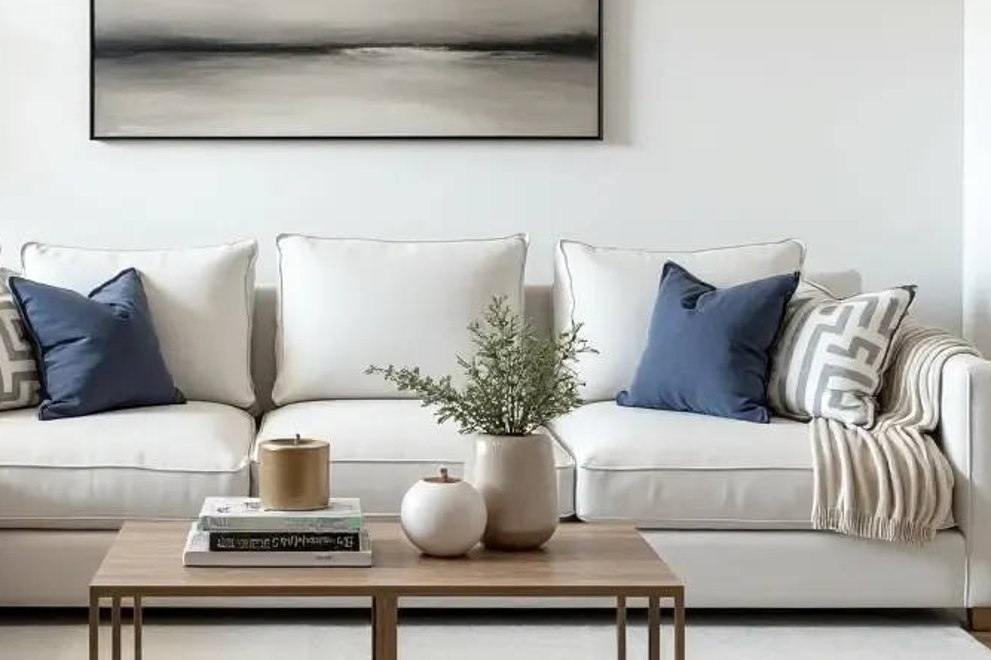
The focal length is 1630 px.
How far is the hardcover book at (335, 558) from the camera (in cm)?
298.6
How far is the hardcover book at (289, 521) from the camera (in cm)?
301.4
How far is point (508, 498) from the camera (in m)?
3.072
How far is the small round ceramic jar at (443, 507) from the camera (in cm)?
300.6
